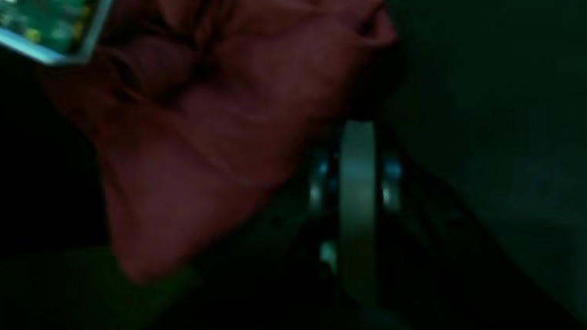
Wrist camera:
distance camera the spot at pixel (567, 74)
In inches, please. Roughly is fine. Roughly 6 in
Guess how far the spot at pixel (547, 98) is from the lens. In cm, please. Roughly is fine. Roughly 16 cm
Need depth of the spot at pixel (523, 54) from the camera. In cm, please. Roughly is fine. Roughly 17 cm
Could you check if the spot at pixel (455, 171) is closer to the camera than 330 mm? Yes
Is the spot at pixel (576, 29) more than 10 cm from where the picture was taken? Yes
